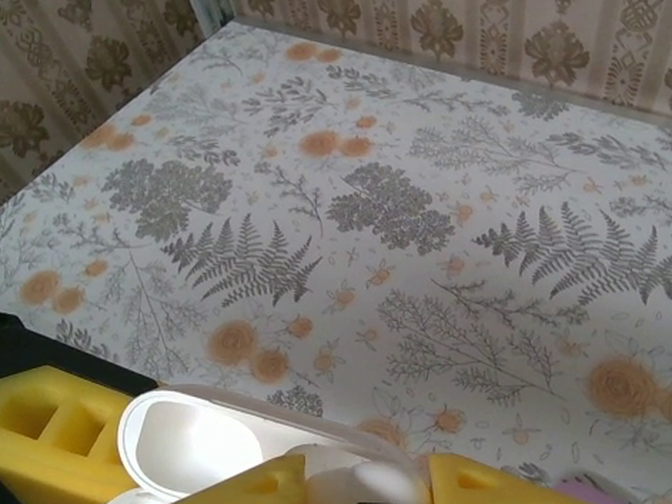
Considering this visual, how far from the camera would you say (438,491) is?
7.5cm

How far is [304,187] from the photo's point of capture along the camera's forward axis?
0.550 m

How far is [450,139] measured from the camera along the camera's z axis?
0.554 meters

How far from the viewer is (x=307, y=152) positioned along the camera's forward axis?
0.583 m

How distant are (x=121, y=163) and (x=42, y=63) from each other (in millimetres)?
177

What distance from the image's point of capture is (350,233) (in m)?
0.502

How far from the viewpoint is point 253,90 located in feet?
2.205

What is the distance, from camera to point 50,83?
698mm

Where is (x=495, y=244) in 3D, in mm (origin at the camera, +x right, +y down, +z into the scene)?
(134, -6, 462)

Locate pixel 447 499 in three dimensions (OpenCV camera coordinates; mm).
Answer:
(15, 33, 72)

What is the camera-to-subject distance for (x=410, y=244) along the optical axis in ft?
1.575

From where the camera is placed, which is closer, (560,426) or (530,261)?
(560,426)

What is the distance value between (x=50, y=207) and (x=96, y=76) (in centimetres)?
22.5

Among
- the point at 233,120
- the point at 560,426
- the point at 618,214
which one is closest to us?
the point at 560,426

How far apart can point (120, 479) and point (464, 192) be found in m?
0.438

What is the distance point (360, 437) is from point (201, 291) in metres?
0.412

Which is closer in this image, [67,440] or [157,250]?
[67,440]

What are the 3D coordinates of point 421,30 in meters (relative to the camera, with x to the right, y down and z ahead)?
(0.101, -0.260, 0.658)

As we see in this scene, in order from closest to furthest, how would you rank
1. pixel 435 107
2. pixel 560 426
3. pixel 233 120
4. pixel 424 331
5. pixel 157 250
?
pixel 560 426, pixel 424 331, pixel 157 250, pixel 435 107, pixel 233 120

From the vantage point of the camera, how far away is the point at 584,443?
0.349 metres

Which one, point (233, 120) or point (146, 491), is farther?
point (233, 120)

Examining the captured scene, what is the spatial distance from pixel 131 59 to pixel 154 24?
0.058 meters

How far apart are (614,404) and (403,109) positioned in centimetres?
36.6
